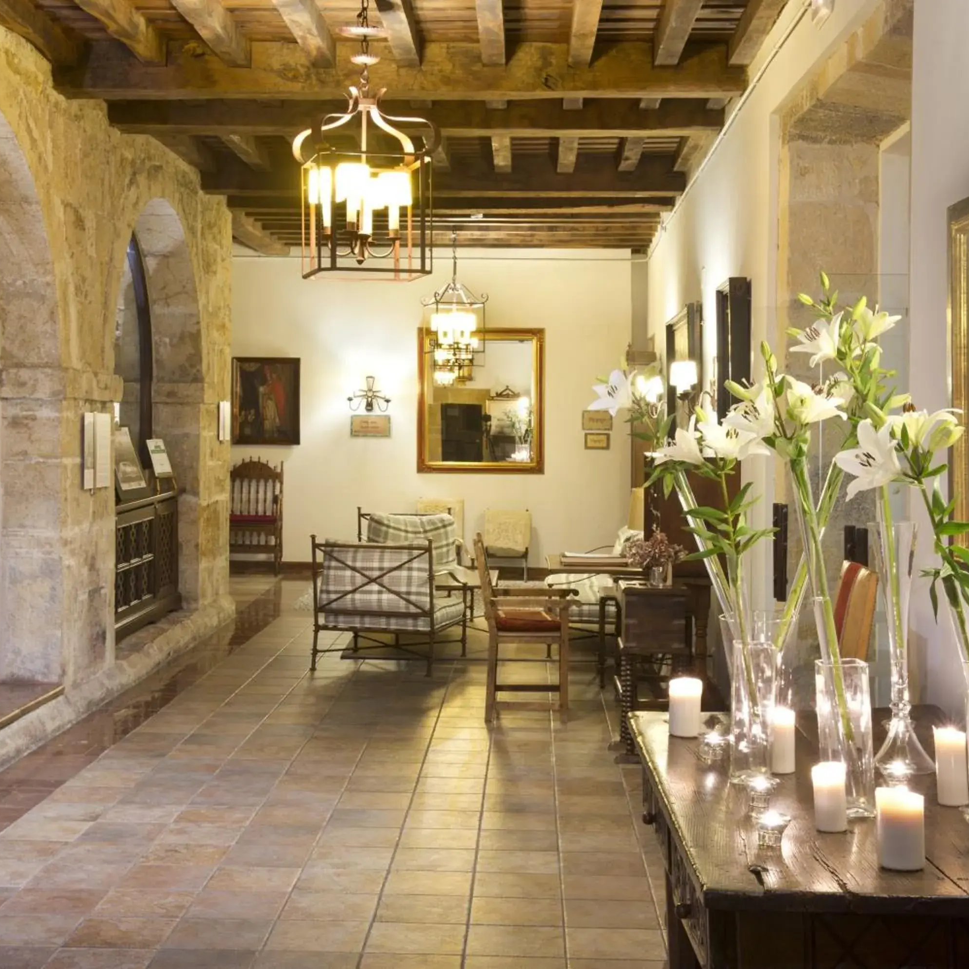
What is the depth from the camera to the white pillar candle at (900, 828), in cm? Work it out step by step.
Edge pixels: (900, 785), (903, 871)
True span across the line of sight ≈ 13.8 cm
Span in pixels = √((903 - 900)² + (871 - 785)²) = 86 px
Focal length ≈ 1350 px
Depth = focal length · true span / span in pixels = 1350 · 13.8 / 86 = 216.6 cm
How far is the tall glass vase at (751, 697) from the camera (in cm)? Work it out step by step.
Edge pixels: (751, 615), (759, 775)
True span across the line of sight ≈ 32.6 cm
Span in pixels = √((759 - 751)² + (775 - 615)²) = 160 px
Depth = focal length · true span / span in pixels = 1350 · 32.6 / 160 = 275.1 cm
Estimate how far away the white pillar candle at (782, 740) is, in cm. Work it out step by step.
Edge pixels: (782, 705), (782, 775)
True span across the line of sight ≈ 14.4 cm
Span in pixels = 775 - 705 = 70 px
Depth = focal length · true span / span in pixels = 1350 · 14.4 / 70 = 277.7 cm
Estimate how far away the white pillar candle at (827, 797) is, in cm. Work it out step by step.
Edge pixels: (828, 761), (830, 833)
True span across the line of sight ≈ 12.6 cm
Span in pixels = √((830 - 828)² + (833 - 761)²) = 72 px
Depth = focal length · true span / span in pixels = 1350 · 12.6 / 72 = 236.2 cm
